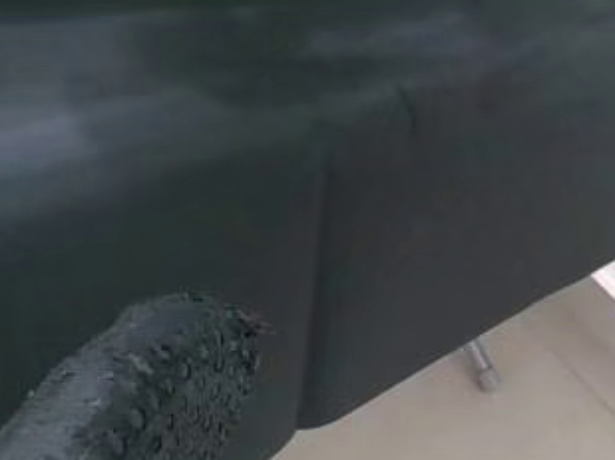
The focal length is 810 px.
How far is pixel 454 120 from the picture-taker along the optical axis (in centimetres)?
19.3

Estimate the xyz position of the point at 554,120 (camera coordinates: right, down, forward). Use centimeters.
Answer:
(6.7, -3.0, 21.7)

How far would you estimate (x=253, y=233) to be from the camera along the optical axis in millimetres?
178

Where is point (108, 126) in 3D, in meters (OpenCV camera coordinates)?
(-0.036, -0.019, 0.155)

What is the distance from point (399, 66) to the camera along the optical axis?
0.185m

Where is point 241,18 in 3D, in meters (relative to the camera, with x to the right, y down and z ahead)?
(-0.014, -0.046, 0.183)

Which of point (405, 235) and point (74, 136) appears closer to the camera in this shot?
point (74, 136)

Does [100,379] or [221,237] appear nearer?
[100,379]

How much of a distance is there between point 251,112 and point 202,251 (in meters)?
0.031

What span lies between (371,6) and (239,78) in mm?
45

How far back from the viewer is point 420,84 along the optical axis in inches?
7.24

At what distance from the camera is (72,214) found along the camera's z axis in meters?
0.152

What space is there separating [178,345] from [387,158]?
114mm

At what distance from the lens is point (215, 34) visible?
0.178 meters

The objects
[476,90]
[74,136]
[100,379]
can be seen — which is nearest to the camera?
[100,379]

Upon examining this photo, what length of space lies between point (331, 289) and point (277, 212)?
0.038 metres

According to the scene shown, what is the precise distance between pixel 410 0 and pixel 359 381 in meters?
0.113

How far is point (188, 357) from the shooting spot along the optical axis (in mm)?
82

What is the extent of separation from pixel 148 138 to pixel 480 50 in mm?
85

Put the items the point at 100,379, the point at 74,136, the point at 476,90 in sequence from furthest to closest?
the point at 476,90
the point at 74,136
the point at 100,379

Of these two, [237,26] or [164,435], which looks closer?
[164,435]

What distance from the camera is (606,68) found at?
0.719 ft

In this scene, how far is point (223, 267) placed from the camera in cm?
17.9
